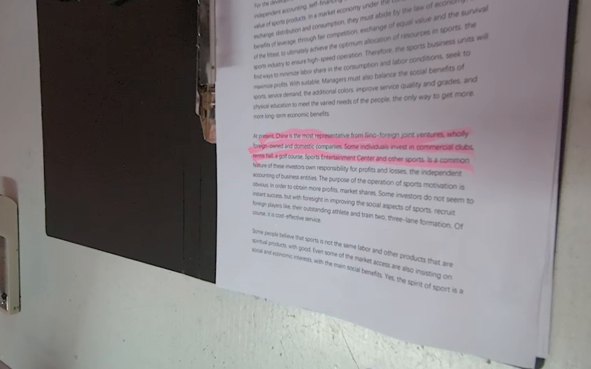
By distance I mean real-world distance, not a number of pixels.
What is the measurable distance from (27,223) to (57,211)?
0.080 meters

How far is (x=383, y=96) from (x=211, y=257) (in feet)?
0.576

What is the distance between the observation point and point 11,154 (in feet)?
1.516

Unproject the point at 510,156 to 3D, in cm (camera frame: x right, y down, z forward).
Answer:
(10.8, -1.3, 17.3)

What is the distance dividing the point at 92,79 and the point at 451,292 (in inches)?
14.35

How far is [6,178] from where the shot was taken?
0.476 metres

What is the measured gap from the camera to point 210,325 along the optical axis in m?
0.292

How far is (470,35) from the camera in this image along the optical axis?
0.180 metres

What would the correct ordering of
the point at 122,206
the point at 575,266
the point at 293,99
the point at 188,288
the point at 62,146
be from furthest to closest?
the point at 62,146 → the point at 122,206 → the point at 188,288 → the point at 293,99 → the point at 575,266

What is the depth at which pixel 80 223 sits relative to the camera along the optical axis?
38.5 cm

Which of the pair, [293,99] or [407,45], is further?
[293,99]

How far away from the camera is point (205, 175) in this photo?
11.22 inches

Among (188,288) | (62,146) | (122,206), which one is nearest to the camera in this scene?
(188,288)

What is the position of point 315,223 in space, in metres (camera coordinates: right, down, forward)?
(0.013, 0.025, 0.234)

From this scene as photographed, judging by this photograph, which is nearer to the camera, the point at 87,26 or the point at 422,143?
the point at 422,143

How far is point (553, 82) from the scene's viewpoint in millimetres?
162

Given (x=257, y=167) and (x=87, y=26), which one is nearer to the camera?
(x=257, y=167)

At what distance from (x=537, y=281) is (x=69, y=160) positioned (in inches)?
16.92

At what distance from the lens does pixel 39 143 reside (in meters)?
0.424

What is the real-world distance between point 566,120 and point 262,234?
189 millimetres

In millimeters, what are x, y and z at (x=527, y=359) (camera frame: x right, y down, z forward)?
(117, 83, 172)

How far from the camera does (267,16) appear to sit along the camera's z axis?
0.246m

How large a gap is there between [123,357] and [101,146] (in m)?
0.199
